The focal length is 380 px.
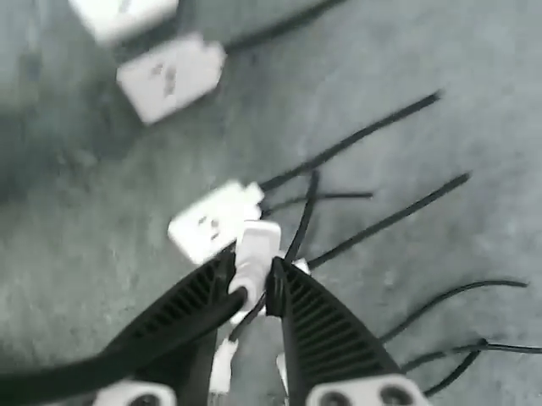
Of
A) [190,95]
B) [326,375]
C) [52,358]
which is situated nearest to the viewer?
[326,375]

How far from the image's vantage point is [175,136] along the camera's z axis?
0.231 meters

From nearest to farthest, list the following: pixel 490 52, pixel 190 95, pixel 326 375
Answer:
pixel 326 375 < pixel 190 95 < pixel 490 52

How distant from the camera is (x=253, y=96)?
23.6cm

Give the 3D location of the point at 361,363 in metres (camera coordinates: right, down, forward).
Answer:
(0.018, 0.034, 0.083)

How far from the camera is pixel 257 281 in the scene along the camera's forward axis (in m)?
0.115

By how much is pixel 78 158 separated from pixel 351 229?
17.5 cm

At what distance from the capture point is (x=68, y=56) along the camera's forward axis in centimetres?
21.6

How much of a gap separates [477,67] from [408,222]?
0.115 meters

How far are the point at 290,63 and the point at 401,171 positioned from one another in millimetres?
103

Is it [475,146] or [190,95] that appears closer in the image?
[190,95]

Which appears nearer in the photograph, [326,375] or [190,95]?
[326,375]

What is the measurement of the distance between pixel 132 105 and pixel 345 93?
0.431 ft

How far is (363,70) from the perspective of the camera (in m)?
0.247

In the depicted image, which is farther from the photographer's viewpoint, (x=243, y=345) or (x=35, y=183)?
(x=243, y=345)

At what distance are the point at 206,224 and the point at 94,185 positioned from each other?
0.070 metres

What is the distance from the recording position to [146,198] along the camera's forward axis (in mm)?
233

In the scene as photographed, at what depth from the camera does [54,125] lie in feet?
0.719

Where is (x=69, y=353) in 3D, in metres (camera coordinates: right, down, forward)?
(-0.131, 0.093, 0.239)

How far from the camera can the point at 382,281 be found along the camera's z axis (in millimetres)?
268

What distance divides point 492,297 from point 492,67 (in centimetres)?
16.6

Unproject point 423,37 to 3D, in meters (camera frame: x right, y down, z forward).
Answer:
(0.094, -0.109, 0.252)

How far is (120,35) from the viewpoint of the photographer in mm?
205
